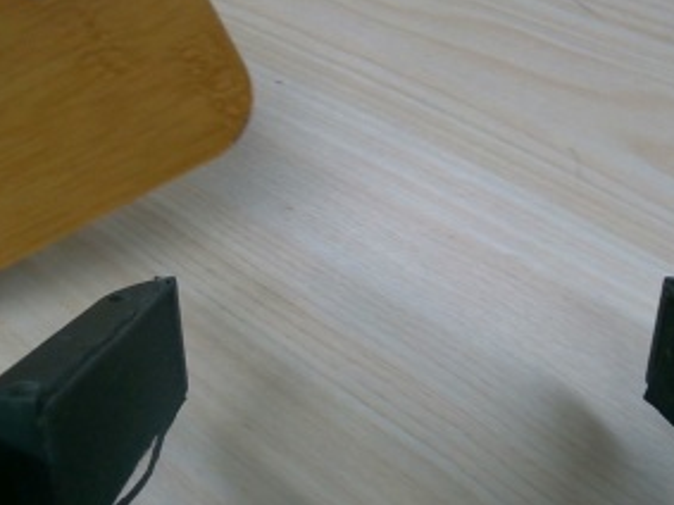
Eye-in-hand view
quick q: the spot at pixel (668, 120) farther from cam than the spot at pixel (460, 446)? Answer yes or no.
Yes.
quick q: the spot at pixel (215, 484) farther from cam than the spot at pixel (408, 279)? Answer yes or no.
No.
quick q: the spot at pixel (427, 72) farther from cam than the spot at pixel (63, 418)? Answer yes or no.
Yes.
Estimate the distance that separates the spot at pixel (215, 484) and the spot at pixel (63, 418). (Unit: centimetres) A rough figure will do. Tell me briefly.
Just about 5 centimeters.
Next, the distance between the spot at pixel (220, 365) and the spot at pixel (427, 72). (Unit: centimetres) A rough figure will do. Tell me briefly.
Around 11 centimeters.
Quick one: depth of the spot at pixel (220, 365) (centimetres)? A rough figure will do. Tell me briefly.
Roughly 12 centimeters.
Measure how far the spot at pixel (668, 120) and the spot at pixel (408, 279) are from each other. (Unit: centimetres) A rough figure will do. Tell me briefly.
Approximately 9 centimeters.
